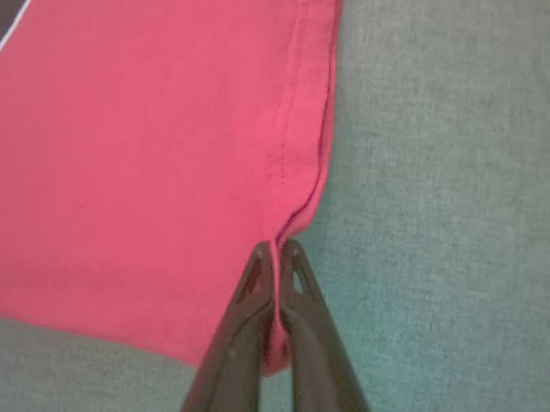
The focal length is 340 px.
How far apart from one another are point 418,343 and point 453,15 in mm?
150

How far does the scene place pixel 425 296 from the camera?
141 millimetres

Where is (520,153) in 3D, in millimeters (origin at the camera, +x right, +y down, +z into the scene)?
(106, -23, 145)

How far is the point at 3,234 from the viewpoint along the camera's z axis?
156mm

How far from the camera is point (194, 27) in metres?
0.163

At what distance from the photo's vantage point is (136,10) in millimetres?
165

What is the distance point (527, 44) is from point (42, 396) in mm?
281

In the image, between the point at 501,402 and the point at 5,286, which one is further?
the point at 5,286

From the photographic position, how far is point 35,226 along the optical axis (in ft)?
0.508

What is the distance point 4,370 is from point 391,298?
0.187 meters

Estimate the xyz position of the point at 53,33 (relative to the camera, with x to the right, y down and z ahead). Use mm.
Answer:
(-109, -85, 166)

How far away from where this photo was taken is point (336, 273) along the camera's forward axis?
14.5 centimetres

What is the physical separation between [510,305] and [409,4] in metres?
0.143

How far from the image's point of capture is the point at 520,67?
152 millimetres

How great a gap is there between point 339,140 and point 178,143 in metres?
0.073

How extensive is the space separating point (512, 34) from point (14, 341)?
27.5cm

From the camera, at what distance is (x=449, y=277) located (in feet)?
0.461

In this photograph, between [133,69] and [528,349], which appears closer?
[528,349]

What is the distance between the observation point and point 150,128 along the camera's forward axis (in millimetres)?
158

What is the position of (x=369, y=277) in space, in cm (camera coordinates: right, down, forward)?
(4.1, 3.1, 14.4)

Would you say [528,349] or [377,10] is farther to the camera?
[377,10]
